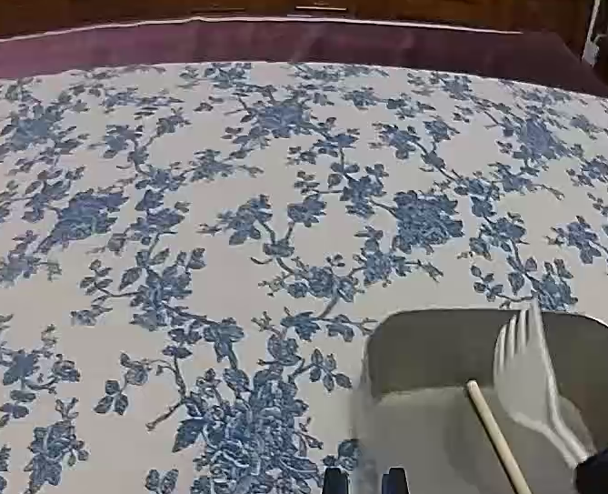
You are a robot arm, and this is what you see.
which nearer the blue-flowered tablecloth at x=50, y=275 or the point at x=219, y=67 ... the blue-flowered tablecloth at x=50, y=275
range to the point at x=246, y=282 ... 31.3 cm
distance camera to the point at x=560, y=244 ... 35.4 cm
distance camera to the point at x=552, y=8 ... 109.7 cm
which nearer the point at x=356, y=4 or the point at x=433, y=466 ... the point at x=433, y=466
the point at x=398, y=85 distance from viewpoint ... 54.6 cm
